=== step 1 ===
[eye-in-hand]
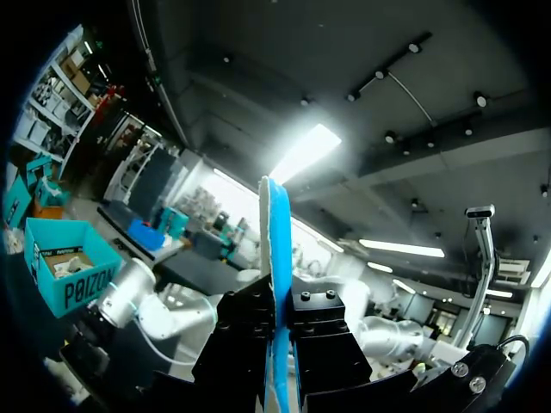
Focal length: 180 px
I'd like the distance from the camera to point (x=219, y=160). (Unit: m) Roughly 5.11m
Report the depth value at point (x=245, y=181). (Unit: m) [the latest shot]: Roughly 5.15m
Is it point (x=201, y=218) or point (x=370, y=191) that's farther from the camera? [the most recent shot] Point (x=201, y=218)
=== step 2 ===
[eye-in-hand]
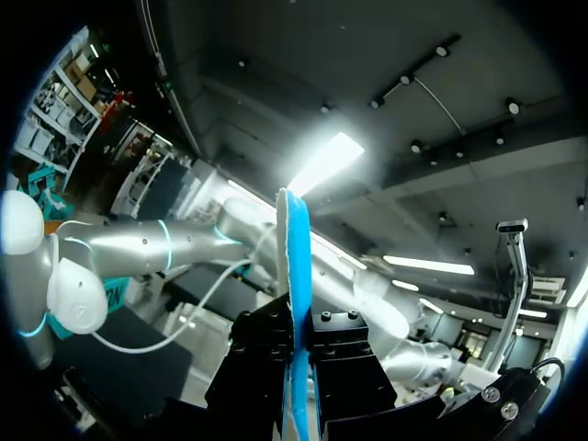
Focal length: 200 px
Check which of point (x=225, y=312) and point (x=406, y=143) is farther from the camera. Point (x=406, y=143)
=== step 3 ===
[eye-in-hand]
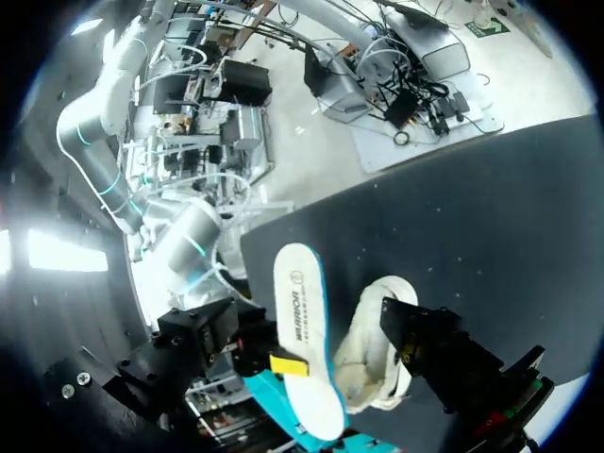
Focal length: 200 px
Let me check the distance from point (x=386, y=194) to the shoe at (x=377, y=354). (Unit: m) Roughly 0.26m
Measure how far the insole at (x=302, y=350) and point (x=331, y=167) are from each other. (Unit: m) Roughly 1.25m
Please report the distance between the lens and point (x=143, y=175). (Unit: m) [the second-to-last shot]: Roughly 3.64m
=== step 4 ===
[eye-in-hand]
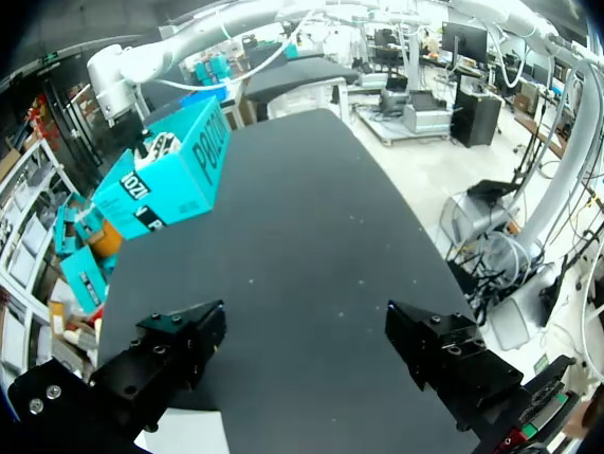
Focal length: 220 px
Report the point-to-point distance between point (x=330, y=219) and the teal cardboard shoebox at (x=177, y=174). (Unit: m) Roughly 0.30m
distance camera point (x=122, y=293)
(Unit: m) Roughly 0.35m
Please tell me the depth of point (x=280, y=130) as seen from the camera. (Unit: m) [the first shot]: Roughly 3.19m
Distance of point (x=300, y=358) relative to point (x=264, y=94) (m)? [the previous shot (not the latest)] Roughly 2.24m
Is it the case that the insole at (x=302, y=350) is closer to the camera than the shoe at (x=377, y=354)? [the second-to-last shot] Yep
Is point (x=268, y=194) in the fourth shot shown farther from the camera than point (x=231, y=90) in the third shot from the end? Nope
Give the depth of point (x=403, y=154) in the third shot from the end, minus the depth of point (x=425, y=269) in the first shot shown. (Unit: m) -2.07m
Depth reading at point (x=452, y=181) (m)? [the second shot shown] Roughly 1.69m
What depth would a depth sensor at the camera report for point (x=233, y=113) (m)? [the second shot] Roughly 3.43m
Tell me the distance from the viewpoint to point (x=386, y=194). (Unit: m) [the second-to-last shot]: Roughly 0.26m
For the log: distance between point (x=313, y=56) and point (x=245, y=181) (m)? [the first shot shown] Roughly 3.98m
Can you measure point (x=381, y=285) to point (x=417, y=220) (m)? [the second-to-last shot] Roughly 0.10m
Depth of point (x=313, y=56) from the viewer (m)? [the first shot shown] Roughly 1.56m
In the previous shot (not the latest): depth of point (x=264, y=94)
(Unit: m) Roughly 1.70m
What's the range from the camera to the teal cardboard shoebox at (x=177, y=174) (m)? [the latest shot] Roughly 0.37m
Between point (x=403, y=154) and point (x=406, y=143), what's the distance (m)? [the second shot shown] Roughly 0.20m
